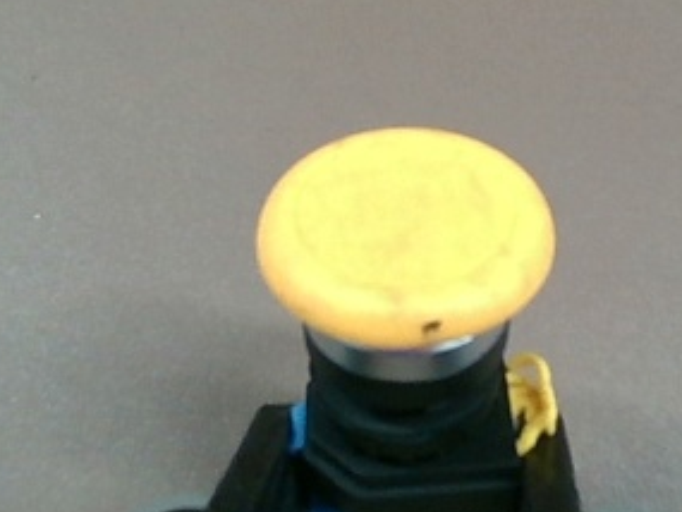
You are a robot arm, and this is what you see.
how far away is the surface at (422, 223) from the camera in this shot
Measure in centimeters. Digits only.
11.2

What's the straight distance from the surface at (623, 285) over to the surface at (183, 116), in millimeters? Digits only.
114

